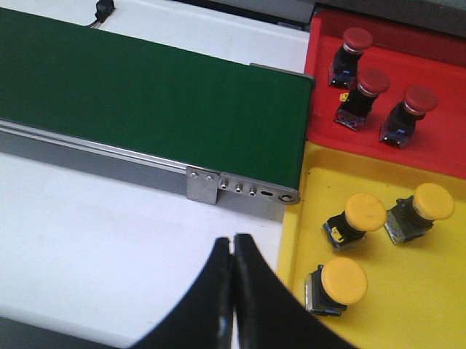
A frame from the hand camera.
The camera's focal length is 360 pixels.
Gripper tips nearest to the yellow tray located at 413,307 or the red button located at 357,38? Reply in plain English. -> Of the two candidates, the yellow tray located at 413,307 and the red button located at 357,38, the one nearest the TCP is the yellow tray.
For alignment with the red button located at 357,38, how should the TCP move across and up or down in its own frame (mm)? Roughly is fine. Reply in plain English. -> Aligning the claw with the red button located at 357,38 in the gripper's own frame takes 152 millimetres right and 63 millimetres up.
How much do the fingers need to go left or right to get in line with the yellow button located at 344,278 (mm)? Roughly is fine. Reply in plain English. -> Centering the tool tip on the yellow button located at 344,278 calls for a sideways translation of 88 millimetres right.
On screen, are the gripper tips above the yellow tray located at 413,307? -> Yes.
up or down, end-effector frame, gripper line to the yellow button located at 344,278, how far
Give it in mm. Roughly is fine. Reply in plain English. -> On the wrist cam picture, the yellow button located at 344,278 is away from where the fingers aim, vertically, by 118 millimetres down.
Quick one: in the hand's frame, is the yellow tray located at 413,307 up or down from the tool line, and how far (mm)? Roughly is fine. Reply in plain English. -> The up/down move of the end effector in its own frame that lines it up with the yellow tray located at 413,307 is 187 millimetres down.
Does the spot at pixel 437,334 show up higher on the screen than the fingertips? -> No.
